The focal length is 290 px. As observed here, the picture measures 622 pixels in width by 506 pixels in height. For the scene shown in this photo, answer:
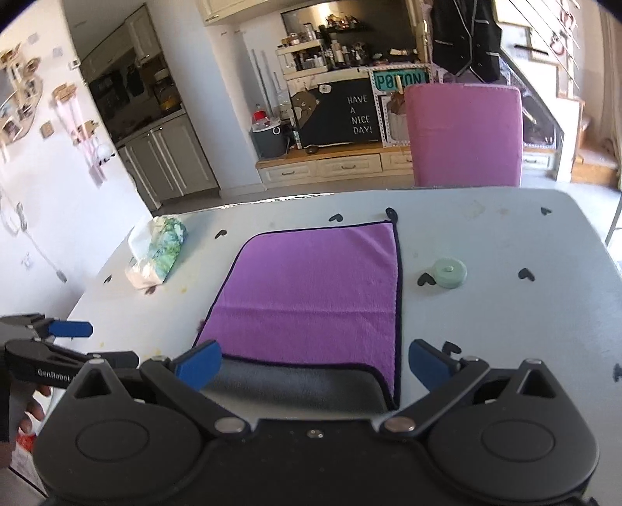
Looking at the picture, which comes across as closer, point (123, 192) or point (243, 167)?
point (123, 192)

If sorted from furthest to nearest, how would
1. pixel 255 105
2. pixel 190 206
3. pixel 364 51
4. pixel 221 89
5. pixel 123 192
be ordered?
1. pixel 190 206
2. pixel 255 105
3. pixel 221 89
4. pixel 364 51
5. pixel 123 192

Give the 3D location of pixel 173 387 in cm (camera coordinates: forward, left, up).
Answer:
(6.8, 4.0, -3.2)

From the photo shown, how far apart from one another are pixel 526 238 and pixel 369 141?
181.1 centimetres

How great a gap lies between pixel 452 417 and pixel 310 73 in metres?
2.16

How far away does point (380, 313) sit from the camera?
37.4 cm

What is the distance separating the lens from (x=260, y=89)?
6.975 ft

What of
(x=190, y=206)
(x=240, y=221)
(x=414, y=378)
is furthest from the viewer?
(x=190, y=206)

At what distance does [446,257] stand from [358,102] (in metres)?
1.76

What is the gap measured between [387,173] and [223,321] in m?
1.93

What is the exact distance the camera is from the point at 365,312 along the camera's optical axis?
381 millimetres

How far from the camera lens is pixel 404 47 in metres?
1.65

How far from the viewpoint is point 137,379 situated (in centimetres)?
7.5

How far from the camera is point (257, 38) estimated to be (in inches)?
71.30

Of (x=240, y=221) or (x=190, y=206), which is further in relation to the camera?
(x=190, y=206)

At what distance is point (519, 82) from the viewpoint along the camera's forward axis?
1.25 m

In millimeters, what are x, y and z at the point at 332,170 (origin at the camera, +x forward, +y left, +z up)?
(2134, -116, 759)

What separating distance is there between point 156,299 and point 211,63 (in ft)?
6.42

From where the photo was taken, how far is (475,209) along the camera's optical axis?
480mm

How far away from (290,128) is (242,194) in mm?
713

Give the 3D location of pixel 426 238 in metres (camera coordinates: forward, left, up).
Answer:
(0.457, -0.182, 0.052)

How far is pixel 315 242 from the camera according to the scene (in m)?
0.51

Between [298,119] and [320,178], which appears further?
[320,178]
